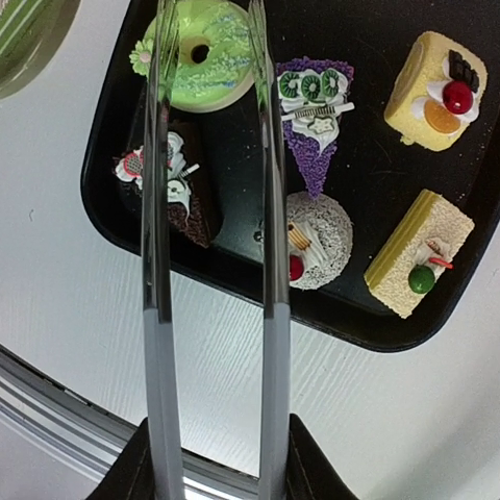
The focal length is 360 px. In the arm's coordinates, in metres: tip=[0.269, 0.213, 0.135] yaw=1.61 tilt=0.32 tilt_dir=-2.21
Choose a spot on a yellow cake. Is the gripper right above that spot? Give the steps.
Yellow cake: pixel (433, 229)
Spot straight below the gripper: (276, 276)
Gap right in the picture ≈ 0.086 m
Gap up in the picture ≈ 0.041 m
Picture right, in the arm's axes = (cos(yaw), sin(yaw)) = (cos(1.61), sin(1.61)) = (-0.039, 0.999)
Picture up, in the arm's axes = (-sin(yaw), cos(yaw)) = (-0.999, -0.039)
Move = gap right · picture right + gap up · picture up = 0.086 · (-0.039, 0.999) + 0.041 · (-0.999, -0.039) = (-0.044, 0.084) m
Target = tip + move = (0.269, 0.213) + (-0.044, 0.084) = (0.225, 0.297) m
Distance to move = √((-0.044)² + 0.084²) = 0.095 m
Lined up (within 0.02 m)? 0.095 ≥ 0.02, so no
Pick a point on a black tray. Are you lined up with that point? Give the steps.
Black tray: pixel (378, 174)
Spot straight below the gripper: (276, 276)
Gap right in the picture ≈ 0.060 m
Gap up in the picture ≈ 0.066 m
Picture right, in the arm's axes = (cos(yaw), sin(yaw)) = (cos(1.61), sin(1.61)) = (-0.039, 0.999)
Picture up, in the arm's axes = (-sin(yaw), cos(yaw)) = (-0.999, -0.039)
Move = gap right · picture right + gap up · picture up = 0.060 · (-0.039, 0.999) + 0.066 · (-0.999, -0.039) = (-0.068, 0.057) m
Target = tip + move = (0.269, 0.213) + (-0.068, 0.057) = (0.201, 0.270) m
Distance to move = √((-0.068)² + 0.057²) = 0.089 m
Lined up (within 0.02 m)? 0.089 ≥ 0.02, so no
